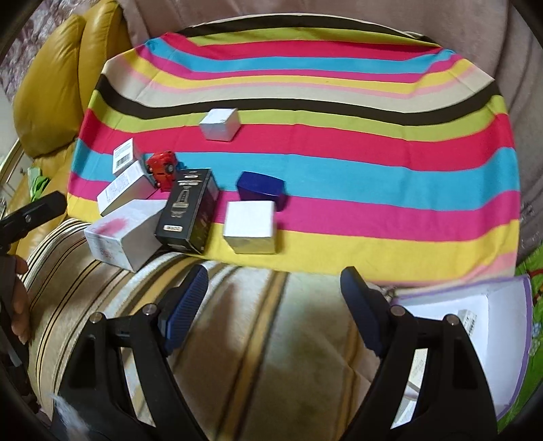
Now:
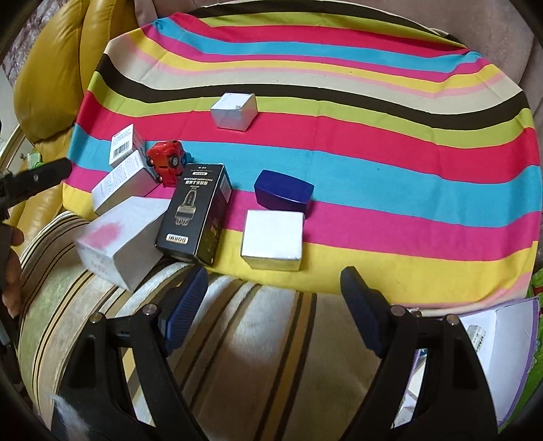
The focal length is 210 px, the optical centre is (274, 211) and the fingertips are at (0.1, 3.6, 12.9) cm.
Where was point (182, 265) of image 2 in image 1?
[178, 253]
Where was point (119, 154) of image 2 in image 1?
[121, 164]
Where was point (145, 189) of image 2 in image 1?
[145, 194]
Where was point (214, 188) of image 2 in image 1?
[203, 187]
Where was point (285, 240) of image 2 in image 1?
[258, 224]
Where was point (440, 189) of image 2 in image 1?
[409, 179]
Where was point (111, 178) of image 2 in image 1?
[115, 185]
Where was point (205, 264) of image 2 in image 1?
[196, 250]
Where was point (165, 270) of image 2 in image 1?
[163, 256]
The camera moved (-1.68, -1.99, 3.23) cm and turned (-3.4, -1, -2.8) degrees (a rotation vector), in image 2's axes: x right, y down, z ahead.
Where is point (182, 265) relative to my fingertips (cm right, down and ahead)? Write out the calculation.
Match in image 1: (178, 253)
Lens distortion: small
Without the rotation = (178, 253) rotated by (3.4, 1, 2.8) degrees = (182, 235)
Shift in y = 235 - 265 = -30 px
Pixels from centre = 235 - 211 = 24 px
Depth = (focal length * move down - pixels from centre * move ahead) / shift = (210 * (-1.99) - 24 * 3.23) / (-30) = (-417.9 - 77.52) / (-30) = -495.42 / (-30) = 16.5 cm
Right of the camera ≈ -8.0 cm
Down from the camera ≈ 4.7 cm
Offset = (right, down, depth) - fingertips = (-8.0, 4.7, 16.5) - (0.1, 3.6, 12.9) = (-8.1, 1.1, 3.6) cm
If I closed now, would that point be between the fingertips? no
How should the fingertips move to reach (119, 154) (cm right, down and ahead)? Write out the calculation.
Match in image 1: (121, 164)
Lens distortion: large, but it mostly cancels out here
Without the rotation = (121, 164) rotated by (3.4, 1, 2.8) degrees = (127, 144)
Shift in y = 144 - 154 = -10 px
Pixels from centre = 144 - 211 = -67 px
Depth = (focal length * move down - pixels from centre * move ahead) / shift = (210 * (-1.99) - (-67) * 3.23) / (-10) = (-417.9 - (-216.41)) / (-10) = -201.49 / (-10) = 20.1 cm
Right of the camera ≈ -19.3 cm
Down from the camera ≈ -7.1 cm
Offset = (right, down, depth) - fingertips = (-19.3, -7.1, 20.1) - (0.1, 3.6, 12.9) = (-19.4, -10.7, 7.2) cm
If I closed now, would that point be between the fingertips? no
